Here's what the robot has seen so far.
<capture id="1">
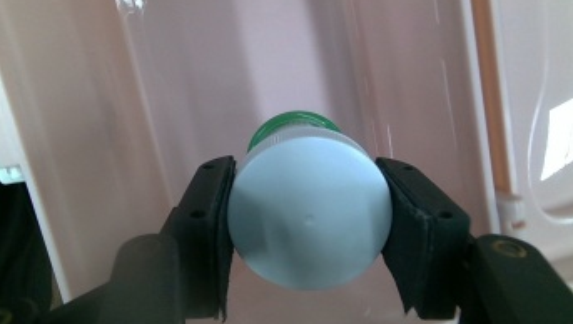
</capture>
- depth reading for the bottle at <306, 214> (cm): 8
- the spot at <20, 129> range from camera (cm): 12
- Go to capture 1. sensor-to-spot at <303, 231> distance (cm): 8
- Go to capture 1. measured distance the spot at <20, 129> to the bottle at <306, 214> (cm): 10
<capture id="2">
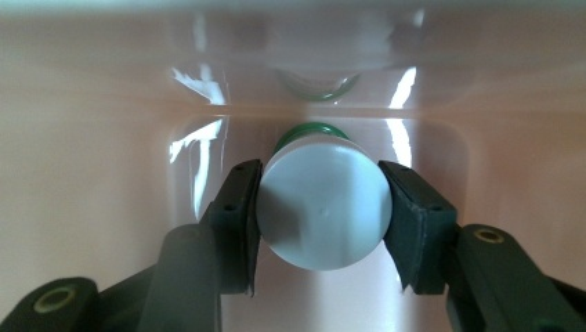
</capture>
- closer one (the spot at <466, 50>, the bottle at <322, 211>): bottle at <322, 211>
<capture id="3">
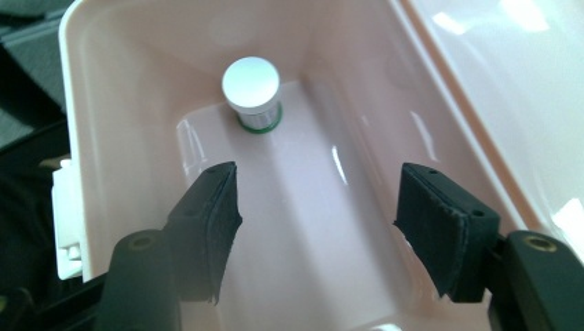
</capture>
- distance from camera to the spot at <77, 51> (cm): 14
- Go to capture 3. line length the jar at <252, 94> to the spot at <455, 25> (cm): 21
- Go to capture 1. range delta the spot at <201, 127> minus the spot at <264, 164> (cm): 17
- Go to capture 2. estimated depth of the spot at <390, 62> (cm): 13
